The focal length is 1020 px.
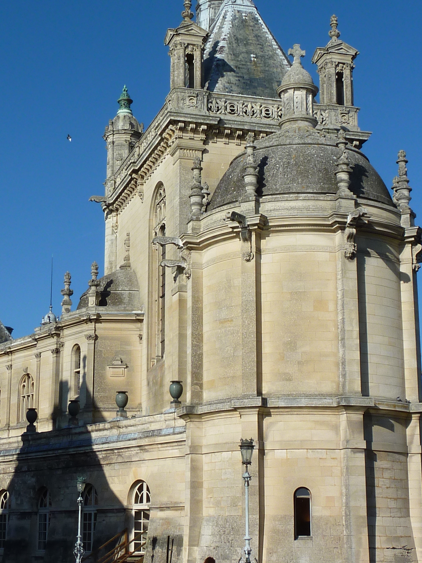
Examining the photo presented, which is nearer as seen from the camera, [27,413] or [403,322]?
[403,322]

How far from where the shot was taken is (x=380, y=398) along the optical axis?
2632 cm

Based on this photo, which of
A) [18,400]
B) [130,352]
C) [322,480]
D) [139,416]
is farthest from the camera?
[18,400]

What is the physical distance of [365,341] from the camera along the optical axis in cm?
2652

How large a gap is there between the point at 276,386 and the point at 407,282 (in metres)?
5.07

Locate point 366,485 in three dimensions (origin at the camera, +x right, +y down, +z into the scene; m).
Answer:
(3.81, 5.01, 25.18)

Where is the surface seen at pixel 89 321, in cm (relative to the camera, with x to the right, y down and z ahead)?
(-491, 160, 4120)

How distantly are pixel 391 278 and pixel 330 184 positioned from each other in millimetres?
3069

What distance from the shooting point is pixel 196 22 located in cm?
4327

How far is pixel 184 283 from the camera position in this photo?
29877 millimetres

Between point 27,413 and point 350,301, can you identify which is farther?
point 27,413

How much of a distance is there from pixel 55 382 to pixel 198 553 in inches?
765

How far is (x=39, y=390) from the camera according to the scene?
45.6m

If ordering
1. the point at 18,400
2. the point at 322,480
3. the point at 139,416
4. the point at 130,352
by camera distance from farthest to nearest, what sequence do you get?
the point at 18,400, the point at 130,352, the point at 139,416, the point at 322,480

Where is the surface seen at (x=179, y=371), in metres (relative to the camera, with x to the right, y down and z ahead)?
(-0.97, 2.75, 31.19)

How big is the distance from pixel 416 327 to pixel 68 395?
19.5 meters

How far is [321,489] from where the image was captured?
25080 mm

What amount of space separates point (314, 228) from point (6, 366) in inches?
1061

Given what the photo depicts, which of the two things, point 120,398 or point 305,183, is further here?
point 120,398

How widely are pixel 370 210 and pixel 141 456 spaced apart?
10133mm

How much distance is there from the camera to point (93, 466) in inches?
1292

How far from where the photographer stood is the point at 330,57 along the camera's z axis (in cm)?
3968

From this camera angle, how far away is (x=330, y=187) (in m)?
27.1
